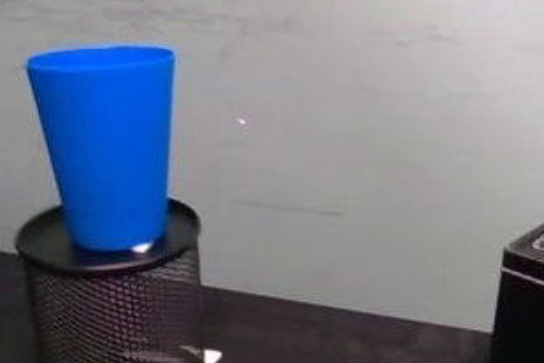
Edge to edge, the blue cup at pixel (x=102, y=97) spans 51 mm.
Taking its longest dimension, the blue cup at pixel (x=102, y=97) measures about 94 mm.
